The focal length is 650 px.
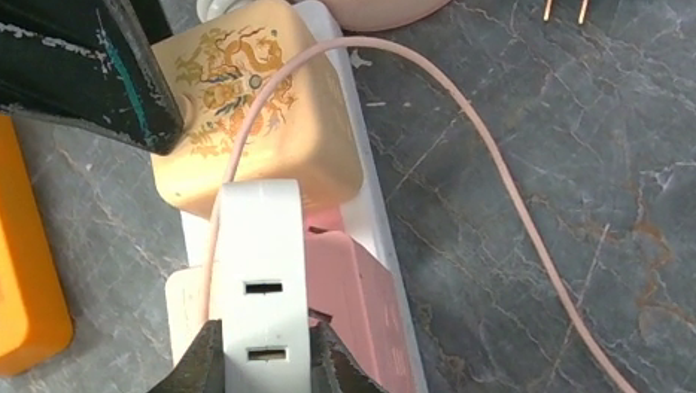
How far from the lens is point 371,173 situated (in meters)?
0.251

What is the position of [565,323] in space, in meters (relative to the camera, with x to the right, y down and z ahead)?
(0.079, 0.047, 0.241)

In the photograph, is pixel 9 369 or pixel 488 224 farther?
pixel 9 369

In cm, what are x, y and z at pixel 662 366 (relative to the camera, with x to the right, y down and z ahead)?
(10.8, 6.0, 23.0)

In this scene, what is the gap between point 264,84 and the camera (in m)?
0.194

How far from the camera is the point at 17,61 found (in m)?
0.165

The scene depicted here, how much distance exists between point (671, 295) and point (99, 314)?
0.239 m

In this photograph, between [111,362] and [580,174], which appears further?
[111,362]

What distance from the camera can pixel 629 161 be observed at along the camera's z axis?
250mm

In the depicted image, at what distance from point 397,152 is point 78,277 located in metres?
0.164

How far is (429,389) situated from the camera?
0.247m

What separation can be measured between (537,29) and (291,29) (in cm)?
11.8

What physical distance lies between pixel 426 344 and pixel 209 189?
0.364 feet

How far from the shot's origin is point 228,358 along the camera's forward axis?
11.5 cm

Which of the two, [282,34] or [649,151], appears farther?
[649,151]

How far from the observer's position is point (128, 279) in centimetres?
29.3

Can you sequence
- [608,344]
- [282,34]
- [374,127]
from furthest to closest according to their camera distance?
1. [374,127]
2. [608,344]
3. [282,34]

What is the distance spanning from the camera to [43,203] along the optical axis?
31.6 cm

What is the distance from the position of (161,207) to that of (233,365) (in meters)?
0.197

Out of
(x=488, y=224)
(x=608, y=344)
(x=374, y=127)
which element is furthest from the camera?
(x=374, y=127)

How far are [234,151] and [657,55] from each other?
0.167 metres

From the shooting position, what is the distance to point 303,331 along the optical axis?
4.66 inches

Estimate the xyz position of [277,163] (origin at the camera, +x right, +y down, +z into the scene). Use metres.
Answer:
(-0.021, -0.010, 0.189)
